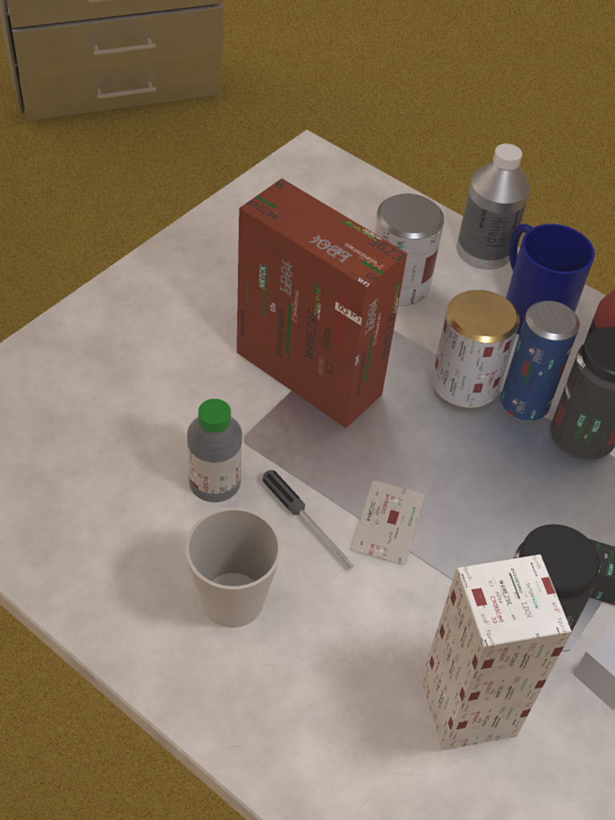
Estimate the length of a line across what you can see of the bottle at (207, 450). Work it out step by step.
Physical size ≈ 5.0 cm
Edge pixels: (187, 450), (241, 450)
Size in the image = 241 − 187 = 54 px
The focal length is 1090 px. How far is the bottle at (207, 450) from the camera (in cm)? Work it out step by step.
Depth = focal length × physical size ÷ size in the image = 1090 × 5.0 ÷ 54 = 100.9 cm
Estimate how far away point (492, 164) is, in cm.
122.7
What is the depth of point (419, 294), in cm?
124.7
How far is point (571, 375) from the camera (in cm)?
107.7
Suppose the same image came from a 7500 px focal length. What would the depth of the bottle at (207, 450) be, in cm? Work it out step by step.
Depth = focal length × physical size ÷ size in the image = 7500 × 5.0 ÷ 54 = 694.4 cm
